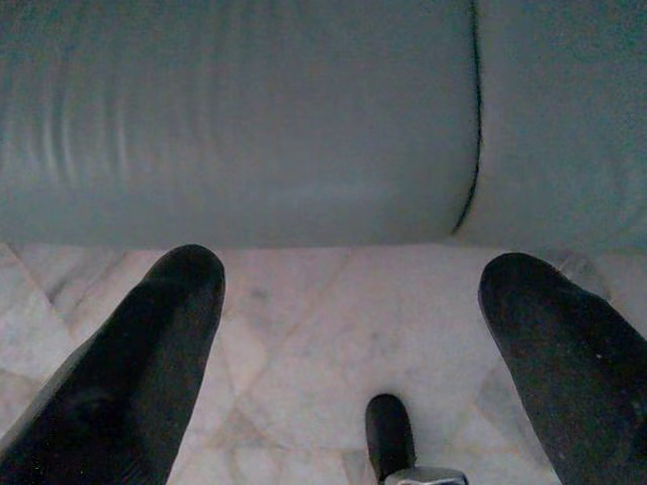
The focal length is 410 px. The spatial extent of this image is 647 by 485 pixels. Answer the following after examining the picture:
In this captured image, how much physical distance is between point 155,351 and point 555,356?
0.230ft

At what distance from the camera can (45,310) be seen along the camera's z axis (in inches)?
28.85

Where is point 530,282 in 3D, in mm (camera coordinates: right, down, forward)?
(43, 8, 87)

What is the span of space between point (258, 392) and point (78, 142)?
1.636 ft

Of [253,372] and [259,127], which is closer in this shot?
[259,127]

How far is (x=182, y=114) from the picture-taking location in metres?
0.30

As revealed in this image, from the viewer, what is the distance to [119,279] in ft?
2.39

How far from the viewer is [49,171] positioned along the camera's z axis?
1.022 ft

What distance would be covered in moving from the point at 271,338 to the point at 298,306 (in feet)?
0.23

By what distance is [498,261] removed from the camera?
9.9 centimetres

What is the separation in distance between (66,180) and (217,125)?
0.13 metres

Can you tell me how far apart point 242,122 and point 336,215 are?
9.6cm

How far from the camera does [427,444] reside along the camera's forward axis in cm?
64.1

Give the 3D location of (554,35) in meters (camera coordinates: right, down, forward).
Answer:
(0.160, -0.145, 0.287)

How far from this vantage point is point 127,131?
0.30 m

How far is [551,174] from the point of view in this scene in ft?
0.95

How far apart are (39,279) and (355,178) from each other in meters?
0.71

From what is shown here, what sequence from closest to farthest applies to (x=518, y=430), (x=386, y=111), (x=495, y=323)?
(x=495, y=323)
(x=386, y=111)
(x=518, y=430)

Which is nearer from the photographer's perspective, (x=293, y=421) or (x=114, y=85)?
(x=114, y=85)

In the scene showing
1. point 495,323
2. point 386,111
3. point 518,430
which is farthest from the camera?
point 518,430

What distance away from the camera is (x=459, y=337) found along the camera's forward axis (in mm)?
663

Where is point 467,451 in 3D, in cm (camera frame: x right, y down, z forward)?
(21.9, 32.4, 63.7)

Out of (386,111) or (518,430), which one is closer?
(386,111)
